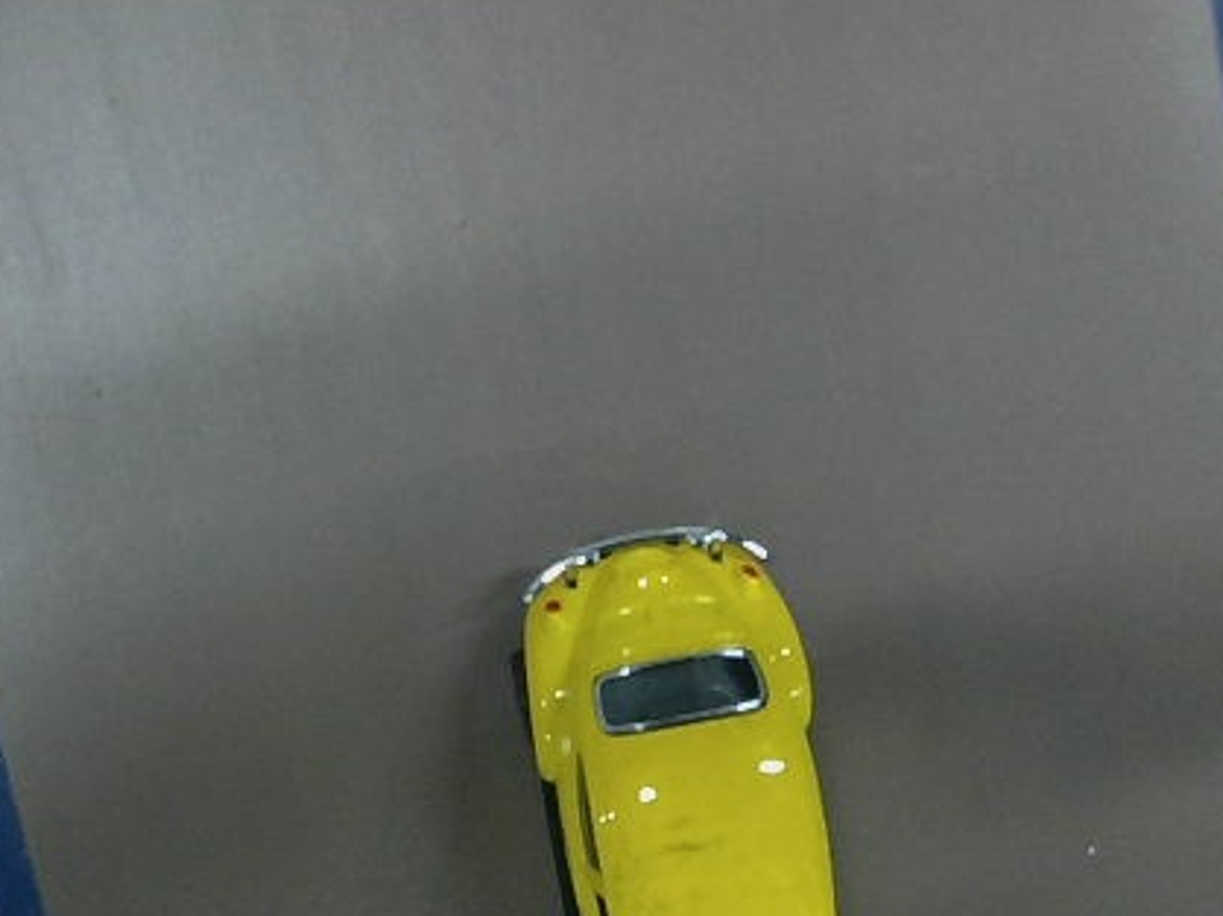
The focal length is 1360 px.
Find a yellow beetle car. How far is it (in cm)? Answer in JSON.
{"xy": [662, 668], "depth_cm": 21.1}
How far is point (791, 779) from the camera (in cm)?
21.1
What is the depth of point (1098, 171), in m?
0.234
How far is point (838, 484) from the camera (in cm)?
23.9
